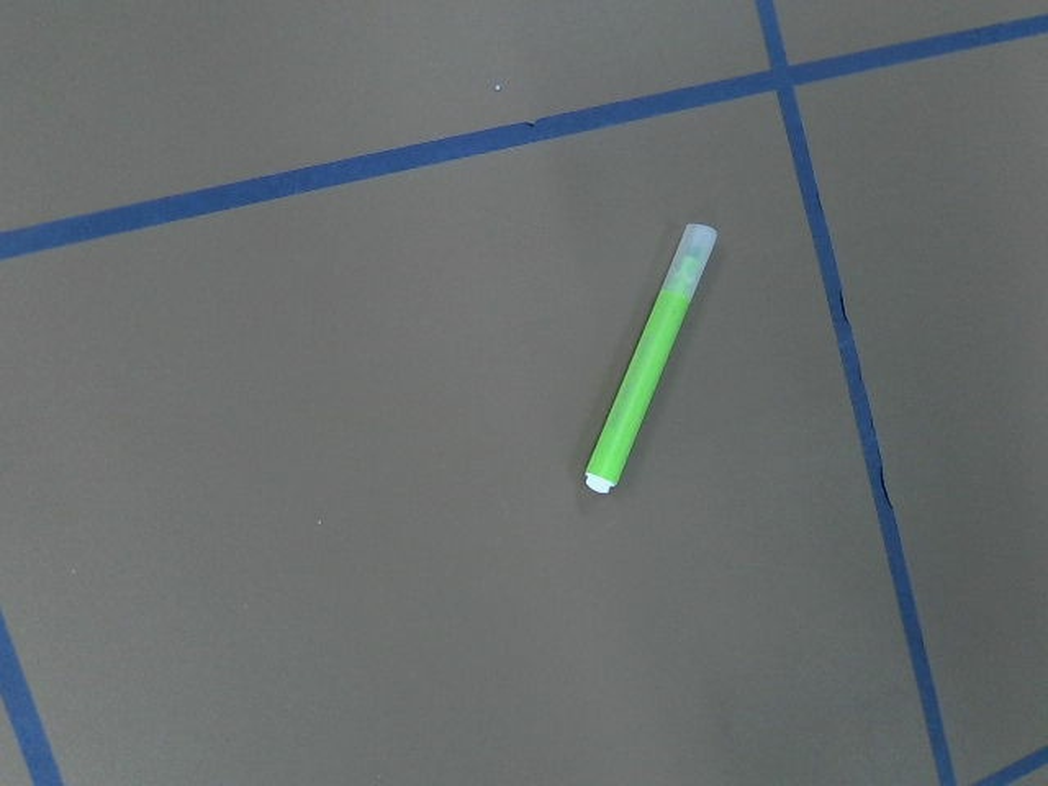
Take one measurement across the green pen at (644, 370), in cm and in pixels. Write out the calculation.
Actual span ≈ 13.4 cm
Edges: (596, 490), (703, 224)
Span in the image = sqrt((703 - 596)^2 + (490 - 224)^2) = 287 px
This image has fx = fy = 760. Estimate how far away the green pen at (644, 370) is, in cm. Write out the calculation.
Depth = focal length * actual span / span in the image = 760 * 13.4 / 287 = 35.5 cm
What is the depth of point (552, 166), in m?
0.350
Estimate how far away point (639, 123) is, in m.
0.360
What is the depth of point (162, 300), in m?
0.309
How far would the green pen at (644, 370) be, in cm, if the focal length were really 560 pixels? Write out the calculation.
Depth = focal length * actual span / span in the image = 560 * 13.4 / 287 = 26.1 cm
